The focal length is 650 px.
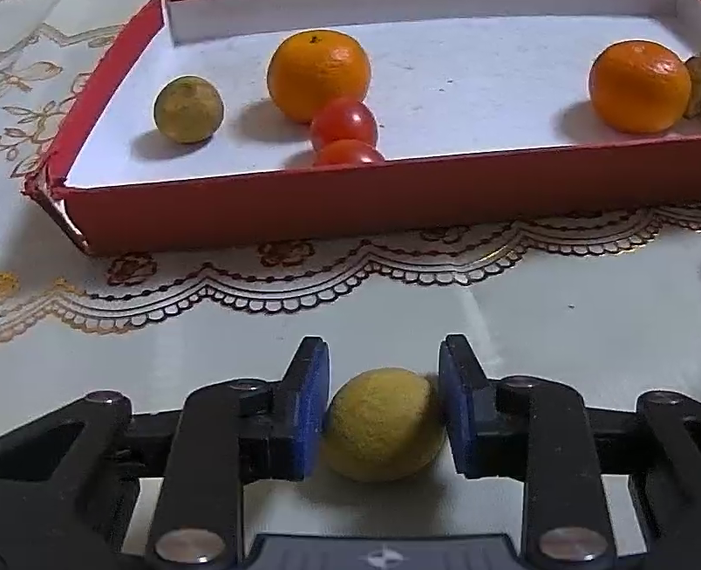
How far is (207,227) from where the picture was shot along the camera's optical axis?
20.4 cm

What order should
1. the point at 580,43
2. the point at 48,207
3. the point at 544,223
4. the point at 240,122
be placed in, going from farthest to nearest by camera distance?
1. the point at 580,43
2. the point at 240,122
3. the point at 544,223
4. the point at 48,207

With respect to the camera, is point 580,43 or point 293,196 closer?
point 293,196

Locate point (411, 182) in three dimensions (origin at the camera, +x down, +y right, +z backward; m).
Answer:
(-0.031, 0.018, -0.194)

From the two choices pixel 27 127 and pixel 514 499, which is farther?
pixel 27 127

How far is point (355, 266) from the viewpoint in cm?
20.7

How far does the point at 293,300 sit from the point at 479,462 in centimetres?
10.6

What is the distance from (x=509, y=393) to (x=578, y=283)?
9.9 centimetres

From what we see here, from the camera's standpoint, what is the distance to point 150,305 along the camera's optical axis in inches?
7.83

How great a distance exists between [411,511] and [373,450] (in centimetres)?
2.4

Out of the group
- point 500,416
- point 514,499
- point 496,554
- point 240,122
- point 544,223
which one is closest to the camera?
point 496,554

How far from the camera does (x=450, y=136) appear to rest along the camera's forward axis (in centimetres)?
25.5

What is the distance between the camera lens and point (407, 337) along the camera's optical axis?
18.5 centimetres

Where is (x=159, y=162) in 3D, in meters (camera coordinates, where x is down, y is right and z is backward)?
(-0.048, -0.077, -0.253)

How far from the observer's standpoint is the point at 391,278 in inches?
7.93

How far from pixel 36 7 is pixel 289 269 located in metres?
0.39

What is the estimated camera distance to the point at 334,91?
248 mm

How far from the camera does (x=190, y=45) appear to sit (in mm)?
336

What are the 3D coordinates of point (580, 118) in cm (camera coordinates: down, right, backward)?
(-6.9, 9.8, -25.9)

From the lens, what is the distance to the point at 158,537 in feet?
0.21

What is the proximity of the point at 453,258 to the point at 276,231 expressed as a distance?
0.187ft

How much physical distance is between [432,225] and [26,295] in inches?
5.49

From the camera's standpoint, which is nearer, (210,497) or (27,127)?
(210,497)
